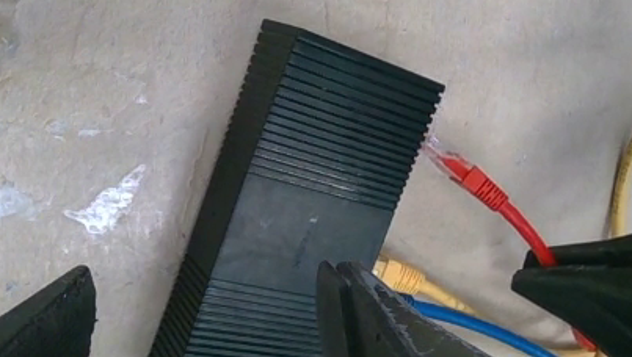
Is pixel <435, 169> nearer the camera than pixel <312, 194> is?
No.
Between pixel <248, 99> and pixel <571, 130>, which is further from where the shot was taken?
Pixel <571, 130>.
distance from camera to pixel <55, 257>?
8.9 in.
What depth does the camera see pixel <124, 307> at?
9.6 in.
